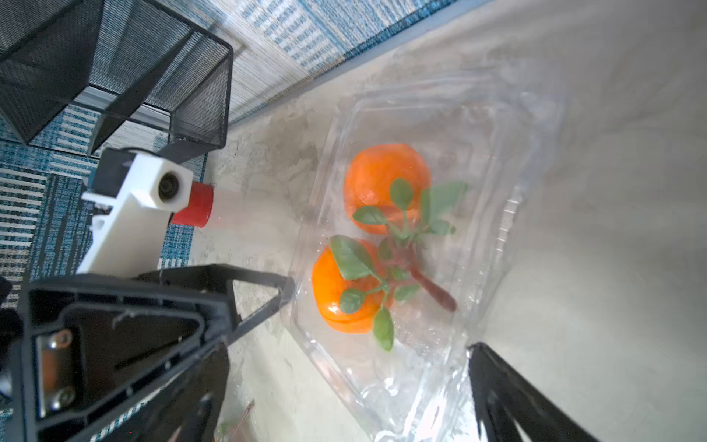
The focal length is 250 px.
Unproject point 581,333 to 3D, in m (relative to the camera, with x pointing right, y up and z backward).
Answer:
(0.119, -0.054, -0.127)

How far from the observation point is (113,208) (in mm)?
160

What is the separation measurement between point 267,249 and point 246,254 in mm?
62

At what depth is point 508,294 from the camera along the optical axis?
5.90 inches

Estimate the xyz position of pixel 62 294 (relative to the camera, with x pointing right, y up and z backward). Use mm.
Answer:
(-122, -30, -105)

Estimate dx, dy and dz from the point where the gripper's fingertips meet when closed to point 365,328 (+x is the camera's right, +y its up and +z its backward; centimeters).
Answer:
(1.1, -1.9, -7.5)

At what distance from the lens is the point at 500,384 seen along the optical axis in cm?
7.8

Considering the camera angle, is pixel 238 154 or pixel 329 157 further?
pixel 238 154

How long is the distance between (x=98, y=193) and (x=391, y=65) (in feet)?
0.819

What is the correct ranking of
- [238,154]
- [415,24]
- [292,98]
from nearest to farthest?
[415,24] → [292,98] → [238,154]

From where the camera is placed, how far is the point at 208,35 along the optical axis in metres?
0.287

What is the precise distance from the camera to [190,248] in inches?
24.97

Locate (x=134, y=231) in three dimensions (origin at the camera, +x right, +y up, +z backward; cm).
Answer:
(-13.9, -0.8, -16.1)

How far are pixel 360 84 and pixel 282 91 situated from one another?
191 millimetres

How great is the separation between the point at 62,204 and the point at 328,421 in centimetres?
63.3

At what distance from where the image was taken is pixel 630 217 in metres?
0.121

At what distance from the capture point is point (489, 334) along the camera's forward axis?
0.503 feet

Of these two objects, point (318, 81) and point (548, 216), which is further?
point (318, 81)

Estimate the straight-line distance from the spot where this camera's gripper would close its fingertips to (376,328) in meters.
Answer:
0.078

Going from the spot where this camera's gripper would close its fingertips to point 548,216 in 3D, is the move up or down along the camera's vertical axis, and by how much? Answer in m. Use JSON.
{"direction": "up", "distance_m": 0.052}

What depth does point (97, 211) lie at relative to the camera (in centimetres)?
16.4

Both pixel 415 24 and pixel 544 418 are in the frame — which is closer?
pixel 544 418

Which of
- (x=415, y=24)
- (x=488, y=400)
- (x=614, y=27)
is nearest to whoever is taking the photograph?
(x=488, y=400)

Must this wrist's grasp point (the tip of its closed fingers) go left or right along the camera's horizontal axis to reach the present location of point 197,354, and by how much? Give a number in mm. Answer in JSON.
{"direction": "left", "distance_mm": 69}

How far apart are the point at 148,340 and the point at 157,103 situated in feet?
1.767

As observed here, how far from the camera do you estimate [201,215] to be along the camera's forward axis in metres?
0.519
